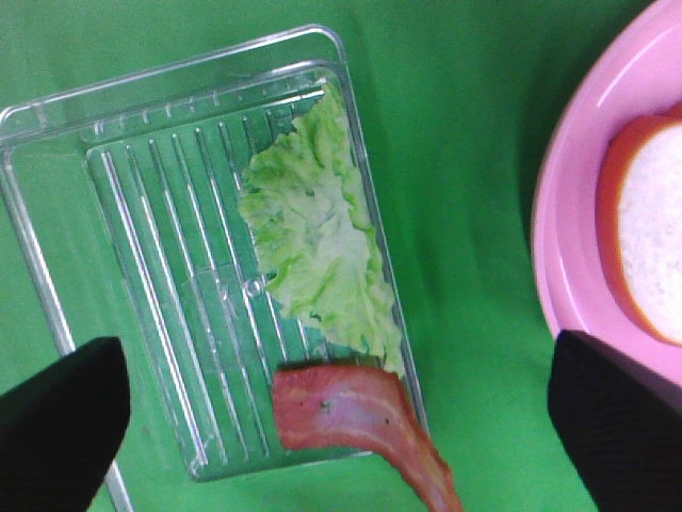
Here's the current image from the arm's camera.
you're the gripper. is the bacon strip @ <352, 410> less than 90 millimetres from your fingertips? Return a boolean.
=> false
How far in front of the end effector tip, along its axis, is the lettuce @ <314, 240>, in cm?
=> 12.0
